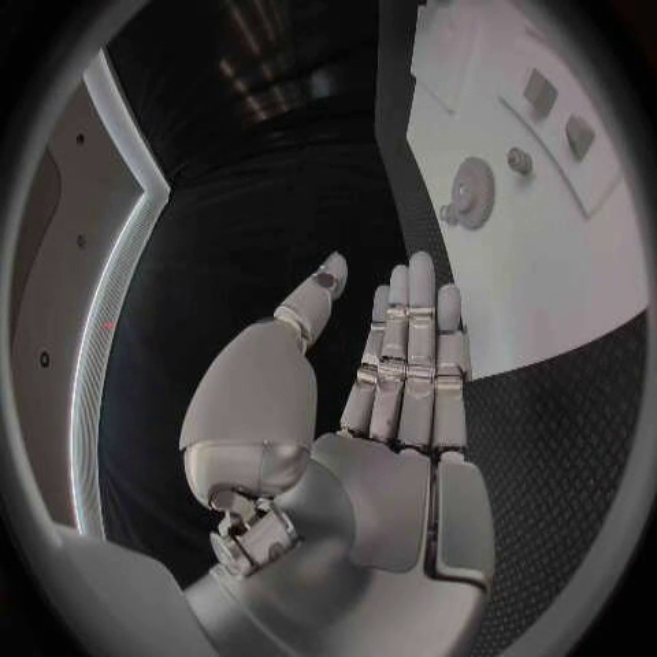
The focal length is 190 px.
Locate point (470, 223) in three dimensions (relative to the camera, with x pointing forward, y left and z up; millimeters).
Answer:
(146, -141, 85)

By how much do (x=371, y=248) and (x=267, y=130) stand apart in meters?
1.04

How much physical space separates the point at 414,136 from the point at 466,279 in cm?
23.7

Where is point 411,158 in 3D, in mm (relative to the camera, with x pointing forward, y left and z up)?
(281, -154, 261)

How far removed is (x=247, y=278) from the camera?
2.570ft

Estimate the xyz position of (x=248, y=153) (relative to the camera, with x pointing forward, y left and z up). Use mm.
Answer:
(1086, 617, 1050)

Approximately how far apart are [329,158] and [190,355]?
1.15m

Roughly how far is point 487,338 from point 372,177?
3.245 ft

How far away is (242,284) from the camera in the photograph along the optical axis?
0.78 meters

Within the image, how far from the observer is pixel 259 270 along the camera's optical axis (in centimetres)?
78.8

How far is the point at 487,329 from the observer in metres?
0.15

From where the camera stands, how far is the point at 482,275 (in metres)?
0.15

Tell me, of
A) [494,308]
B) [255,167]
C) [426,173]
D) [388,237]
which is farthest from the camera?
[255,167]

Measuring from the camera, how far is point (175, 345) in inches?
28.35

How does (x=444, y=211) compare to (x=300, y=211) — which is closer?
(x=444, y=211)

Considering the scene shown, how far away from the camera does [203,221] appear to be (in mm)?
970

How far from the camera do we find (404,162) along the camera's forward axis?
0.31 meters

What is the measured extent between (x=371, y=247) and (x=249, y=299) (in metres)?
0.55

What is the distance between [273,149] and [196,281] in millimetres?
915

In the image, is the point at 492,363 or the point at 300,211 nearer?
the point at 492,363

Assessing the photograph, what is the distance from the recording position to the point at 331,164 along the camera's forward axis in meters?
0.94

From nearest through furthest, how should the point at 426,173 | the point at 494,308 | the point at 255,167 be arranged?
the point at 494,308, the point at 426,173, the point at 255,167

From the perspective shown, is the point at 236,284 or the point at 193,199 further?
the point at 193,199
